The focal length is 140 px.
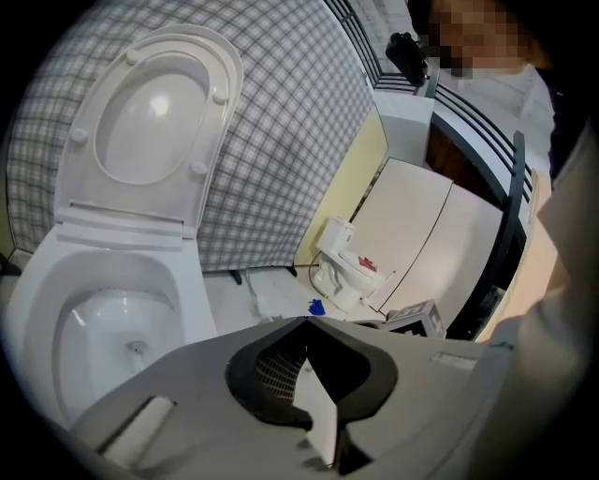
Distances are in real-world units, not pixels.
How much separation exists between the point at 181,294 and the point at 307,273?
1.326 m

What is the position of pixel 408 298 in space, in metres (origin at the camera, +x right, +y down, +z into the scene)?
(1.137, 0.604, 1.237)

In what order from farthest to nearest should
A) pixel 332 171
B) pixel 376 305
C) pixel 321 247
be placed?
pixel 376 305 → pixel 321 247 → pixel 332 171

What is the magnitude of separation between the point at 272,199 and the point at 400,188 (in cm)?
153.3

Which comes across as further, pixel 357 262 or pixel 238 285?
pixel 357 262

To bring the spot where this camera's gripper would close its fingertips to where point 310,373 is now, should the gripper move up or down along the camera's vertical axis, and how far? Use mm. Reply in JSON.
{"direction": "down", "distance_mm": 578}

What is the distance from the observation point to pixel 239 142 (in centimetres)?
50.7

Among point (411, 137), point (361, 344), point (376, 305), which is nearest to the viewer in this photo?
point (361, 344)

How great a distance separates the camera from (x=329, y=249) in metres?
1.165

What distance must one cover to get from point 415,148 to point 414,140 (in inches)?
8.39

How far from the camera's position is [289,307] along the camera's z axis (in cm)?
89.6

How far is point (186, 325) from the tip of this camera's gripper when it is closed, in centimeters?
18.9

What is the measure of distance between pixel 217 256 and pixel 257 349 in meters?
0.822

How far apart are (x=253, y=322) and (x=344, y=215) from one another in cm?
132.4

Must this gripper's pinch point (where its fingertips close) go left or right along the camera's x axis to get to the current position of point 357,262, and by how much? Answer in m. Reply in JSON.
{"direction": "right", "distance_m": 0.422}

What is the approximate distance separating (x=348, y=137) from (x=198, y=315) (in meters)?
1.292

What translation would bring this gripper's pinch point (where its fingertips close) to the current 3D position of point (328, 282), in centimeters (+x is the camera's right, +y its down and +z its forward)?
(23.7, 32.5, 115.7)

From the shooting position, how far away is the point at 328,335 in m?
0.076

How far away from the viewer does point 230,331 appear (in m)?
0.553

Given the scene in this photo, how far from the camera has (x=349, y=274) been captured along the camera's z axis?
107.8 centimetres

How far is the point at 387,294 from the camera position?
1368 millimetres

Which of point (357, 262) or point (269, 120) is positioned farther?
point (357, 262)

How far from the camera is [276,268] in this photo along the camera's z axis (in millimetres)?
1252

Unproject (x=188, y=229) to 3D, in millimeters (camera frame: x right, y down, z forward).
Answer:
(-288, -32, 305)

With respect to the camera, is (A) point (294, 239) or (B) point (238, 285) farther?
(A) point (294, 239)

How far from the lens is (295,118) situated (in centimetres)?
59.9

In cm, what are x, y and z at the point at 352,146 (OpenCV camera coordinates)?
(42.1, -79.0, 100.9)
